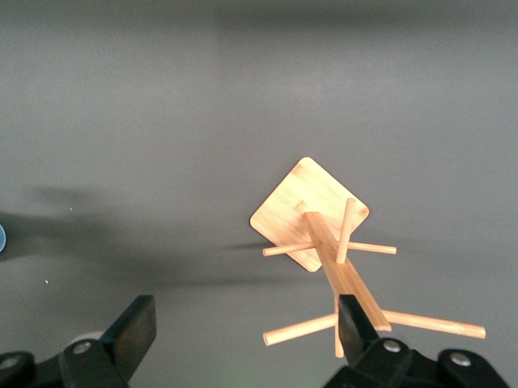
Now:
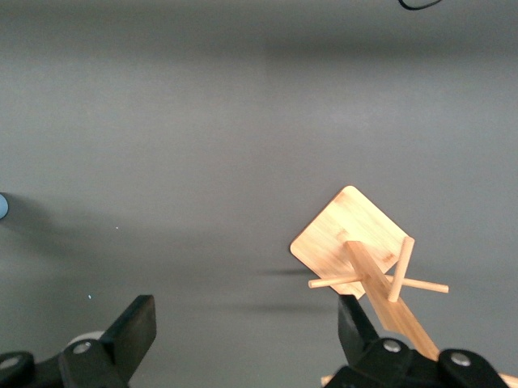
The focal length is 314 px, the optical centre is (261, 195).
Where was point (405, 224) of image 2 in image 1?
[360, 193]
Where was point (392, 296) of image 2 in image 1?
[340, 257]
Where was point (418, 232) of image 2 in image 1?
[372, 200]
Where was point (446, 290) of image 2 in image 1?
[394, 252]
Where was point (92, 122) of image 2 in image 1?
[36, 98]
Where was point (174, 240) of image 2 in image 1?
[132, 219]
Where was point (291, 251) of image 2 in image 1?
[251, 225]
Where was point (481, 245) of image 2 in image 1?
[431, 210]
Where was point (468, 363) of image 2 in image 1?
on the gripper
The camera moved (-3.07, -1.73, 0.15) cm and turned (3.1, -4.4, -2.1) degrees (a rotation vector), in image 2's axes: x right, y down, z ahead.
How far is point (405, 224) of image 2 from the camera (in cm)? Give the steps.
Same point in image 1: (360, 193)
Lens distortion: small
Without the rotation = (360, 193) rotated by (-3.1, 4.4, 2.1) degrees = (387, 214)
Parallax in x = 387 - 405 = -18 px
Pixels from centre = 387 - 261 = 126 px
Depth = (focal length · move right - pixels from centre · move ahead) / parallax = (314 · (-3.07) - 126 · 0.15) / (-18) = (-963.98 - 18.9) / (-18) = -982.88 / (-18) = 54.6 cm
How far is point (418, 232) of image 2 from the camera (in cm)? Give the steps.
Same point in image 1: (372, 200)
Lens distortion: small
Without the rotation = (372, 200) rotated by (-3.1, 4.4, 2.1) degrees = (400, 222)
Parallax in x = 400 - 418 = -18 px
Pixels from centre = 400 - 261 = 139 px
Depth = (focal length · move right - pixels from centre · move ahead) / parallax = (314 · (-3.07) - 139 · 0.15) / (-18) = (-963.98 - 20.85) / (-18) = -984.83 / (-18) = 54.7 cm
